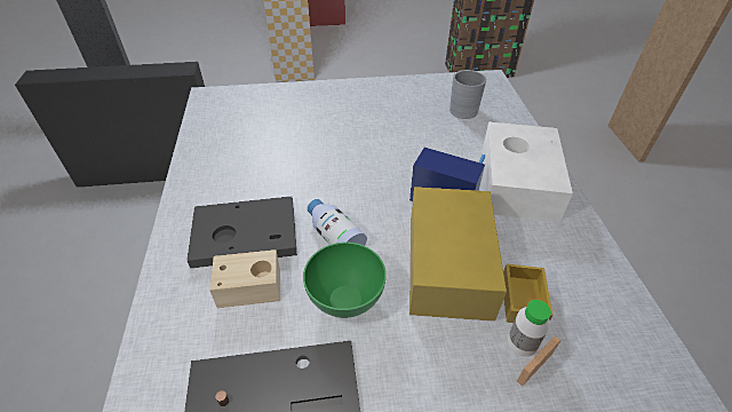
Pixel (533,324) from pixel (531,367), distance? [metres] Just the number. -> 0.055
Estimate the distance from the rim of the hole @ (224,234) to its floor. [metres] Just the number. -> 0.010
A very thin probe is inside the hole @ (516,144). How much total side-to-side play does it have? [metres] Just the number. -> 0.050
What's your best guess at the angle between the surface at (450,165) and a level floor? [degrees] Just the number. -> 0
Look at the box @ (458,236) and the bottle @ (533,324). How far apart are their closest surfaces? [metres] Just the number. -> 0.025
